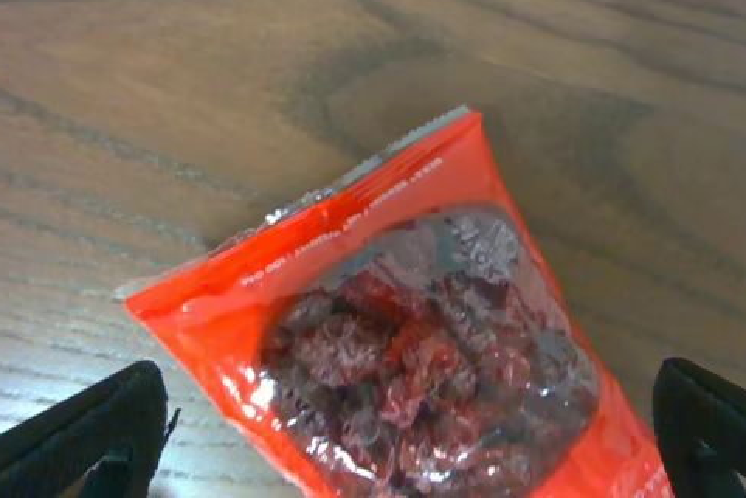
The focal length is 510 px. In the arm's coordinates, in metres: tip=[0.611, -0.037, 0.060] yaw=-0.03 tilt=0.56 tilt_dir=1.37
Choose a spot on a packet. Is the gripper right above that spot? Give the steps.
Packet: at (366, 328)
Going straight down, the gripper lands at: (388, 369)
Gap right in the image ≈ -0.005 m
Gap up in the image ≈ 0.010 m
Image right, in the arm's axes = (cos(yaw), sin(yaw)) = (cos(-0.03), sin(-0.03)) = (1.000, -0.030)
Image up, in the arm's axes = (-sin(yaw), cos(yaw)) = (0.030, 1.000)
Move = gap right × image right + gap up × image up = -0.005 × (1.000, -0.030) + 0.010 × (0.030, 1.000) = (-0.005, 0.010) m
Target = tip + move = (0.611, -0.037) + (-0.005, 0.010) = (0.606, -0.027) m
Length of the move = √((-0.005)² + 0.010²) = 0.011 m
Lined up (within 0.02 m)? 0.011 < 0.02, so yes
